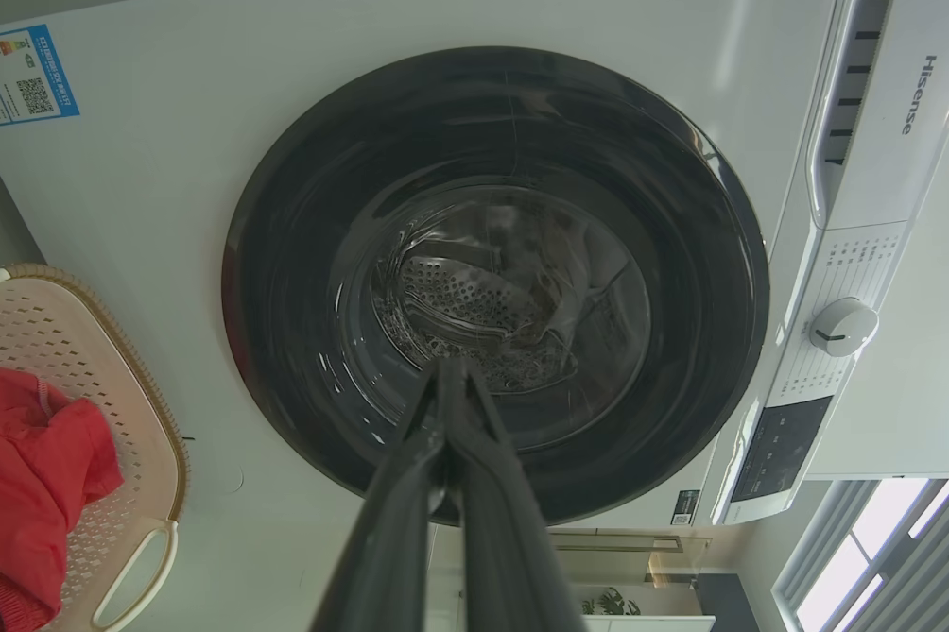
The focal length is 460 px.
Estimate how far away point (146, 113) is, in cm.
36.6
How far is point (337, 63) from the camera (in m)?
0.34
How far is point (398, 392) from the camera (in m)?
0.53
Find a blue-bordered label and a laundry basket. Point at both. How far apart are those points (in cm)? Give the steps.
Blue-bordered label: at (15, 88), depth ≈ 36.1 cm
Laundry basket: at (28, 319), depth ≈ 37.8 cm
Gap across the image ≈ 19.4 cm
Depth gap = 37.8 − 36.1 = 1.7 cm
Straight-line distance = √(gap across the image² + depth gap²) = √(19.4² + 1.7²) = 19.5 cm
